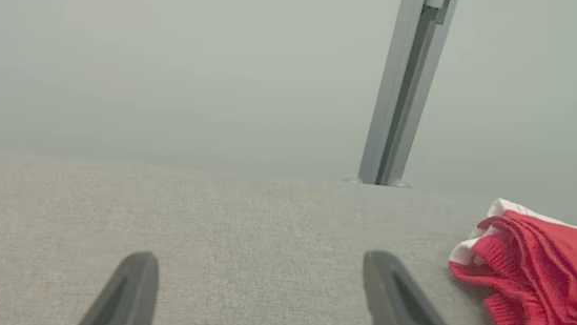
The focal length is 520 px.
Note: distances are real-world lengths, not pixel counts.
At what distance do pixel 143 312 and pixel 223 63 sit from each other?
2.049 ft

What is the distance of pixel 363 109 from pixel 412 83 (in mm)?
76

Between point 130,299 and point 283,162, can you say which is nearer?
point 130,299

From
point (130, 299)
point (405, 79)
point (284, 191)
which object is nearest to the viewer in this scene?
point (130, 299)

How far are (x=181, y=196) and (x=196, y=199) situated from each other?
12mm

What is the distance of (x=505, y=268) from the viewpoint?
0.295 m

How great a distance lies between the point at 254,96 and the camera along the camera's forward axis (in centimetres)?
71.0

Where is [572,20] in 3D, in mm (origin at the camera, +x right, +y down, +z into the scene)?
(367, -182, 705)

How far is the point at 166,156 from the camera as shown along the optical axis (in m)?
0.731

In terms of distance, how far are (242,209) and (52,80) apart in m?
0.428

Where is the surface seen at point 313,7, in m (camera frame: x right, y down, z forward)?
(0.030, -0.189, 0.671)

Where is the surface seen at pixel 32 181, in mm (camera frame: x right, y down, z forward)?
(-190, 14, 376)

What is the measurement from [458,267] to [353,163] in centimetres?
45.2

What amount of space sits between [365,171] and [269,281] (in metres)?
0.500

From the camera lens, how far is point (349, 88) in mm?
718

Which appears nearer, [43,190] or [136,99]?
[43,190]

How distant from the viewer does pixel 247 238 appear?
0.336 m

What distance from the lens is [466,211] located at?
432 mm

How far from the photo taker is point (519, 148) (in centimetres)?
77.9

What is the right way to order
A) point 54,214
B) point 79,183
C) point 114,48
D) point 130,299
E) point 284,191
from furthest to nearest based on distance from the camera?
point 114,48 → point 284,191 → point 79,183 → point 54,214 → point 130,299

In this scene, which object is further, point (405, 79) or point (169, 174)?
point (405, 79)

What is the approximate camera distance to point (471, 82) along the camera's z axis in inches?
28.88

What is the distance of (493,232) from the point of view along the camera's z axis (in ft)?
1.033
